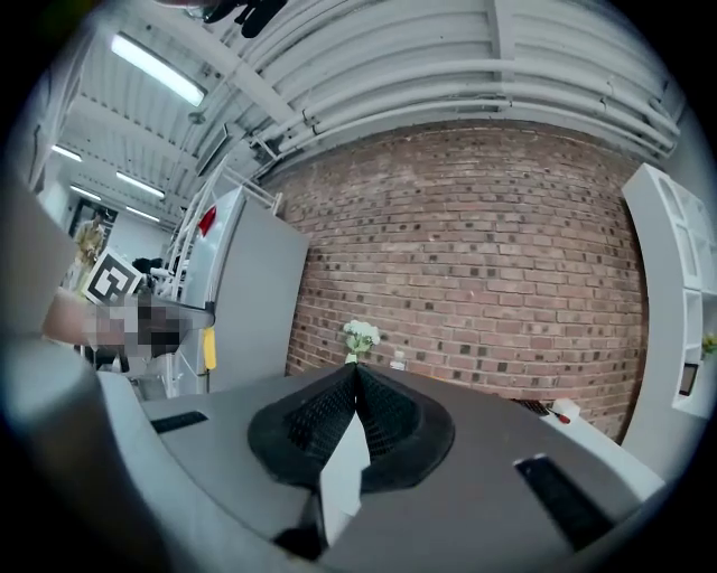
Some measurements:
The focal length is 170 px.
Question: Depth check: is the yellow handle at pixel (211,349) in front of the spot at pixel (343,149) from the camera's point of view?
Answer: Yes.

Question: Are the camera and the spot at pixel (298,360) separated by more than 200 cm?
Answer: No.

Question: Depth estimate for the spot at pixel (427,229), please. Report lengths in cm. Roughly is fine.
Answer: Approx. 82 cm.

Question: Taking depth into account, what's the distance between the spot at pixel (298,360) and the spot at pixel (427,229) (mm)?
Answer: Approx. 1095 mm.

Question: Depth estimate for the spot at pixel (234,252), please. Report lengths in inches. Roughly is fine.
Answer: Approx. 25 in.

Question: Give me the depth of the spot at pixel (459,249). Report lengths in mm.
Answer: Approx. 729 mm.

